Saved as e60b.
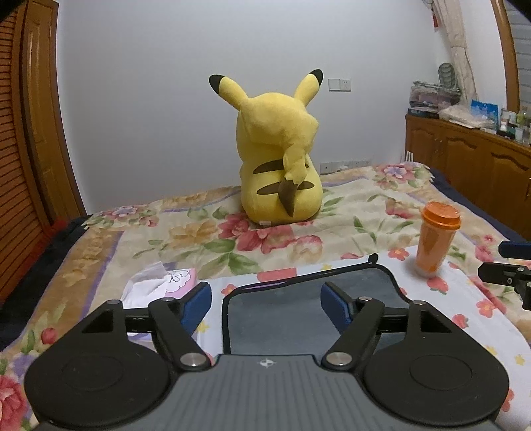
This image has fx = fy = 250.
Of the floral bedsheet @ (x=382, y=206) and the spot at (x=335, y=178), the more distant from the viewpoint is the spot at (x=335, y=178).
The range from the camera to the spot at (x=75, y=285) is 45 cm.
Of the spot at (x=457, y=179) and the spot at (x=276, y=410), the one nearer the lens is the spot at (x=276, y=410).
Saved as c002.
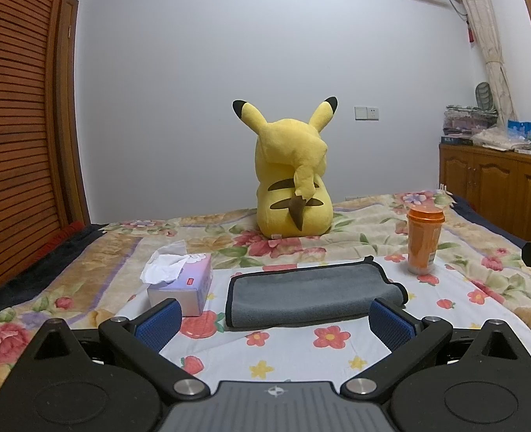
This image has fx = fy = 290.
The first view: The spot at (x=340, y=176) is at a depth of 95 cm.
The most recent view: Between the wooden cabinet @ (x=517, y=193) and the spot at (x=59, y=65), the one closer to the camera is the spot at (x=59, y=65).
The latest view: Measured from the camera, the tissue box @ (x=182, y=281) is 48 cm away.
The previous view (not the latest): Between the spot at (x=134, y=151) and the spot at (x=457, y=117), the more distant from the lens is the spot at (x=134, y=151).
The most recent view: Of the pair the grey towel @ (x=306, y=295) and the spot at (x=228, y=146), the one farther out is the spot at (x=228, y=146).
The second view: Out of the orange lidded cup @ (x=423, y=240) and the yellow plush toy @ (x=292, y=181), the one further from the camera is the yellow plush toy.
